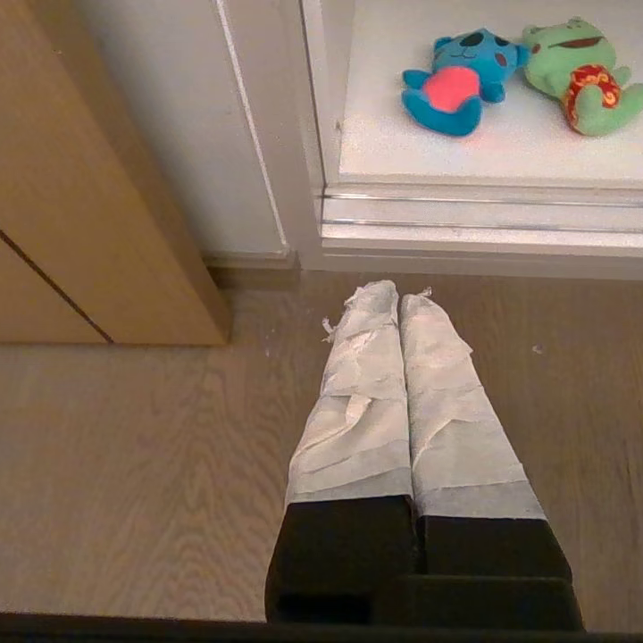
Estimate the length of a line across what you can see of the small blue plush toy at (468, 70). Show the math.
Real size ≈ 16.2 cm
Edge pixels: (418, 122), (500, 37)
Size in pixels = √((500 − 418)² + (122 − 37)²) = 118 px
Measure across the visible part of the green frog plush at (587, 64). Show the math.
Real size ≈ 10.6 cm
Edge pixels: (555, 96), (610, 43)
Size in pixels = √((610 − 555)² + (96 − 43)²) = 76 px
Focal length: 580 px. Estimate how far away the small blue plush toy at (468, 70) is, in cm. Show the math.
Depth = focal length × real size ÷ size in pixels = 580 × 16.2 ÷ 118 = 79.6 cm
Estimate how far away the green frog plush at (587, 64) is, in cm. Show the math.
Depth = focal length × real size ÷ size in pixels = 580 × 10.6 ÷ 76 = 80.9 cm
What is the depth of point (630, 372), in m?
0.766
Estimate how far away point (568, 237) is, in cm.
77.5
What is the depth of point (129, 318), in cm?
71.7
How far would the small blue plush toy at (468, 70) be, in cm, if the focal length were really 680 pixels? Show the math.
Depth = focal length × real size ÷ size in pixels = 680 × 16.2 ÷ 118 = 93.4 cm
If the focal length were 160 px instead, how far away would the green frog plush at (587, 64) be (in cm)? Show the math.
Depth = focal length × real size ÷ size in pixels = 160 × 10.6 ÷ 76 = 22.3 cm
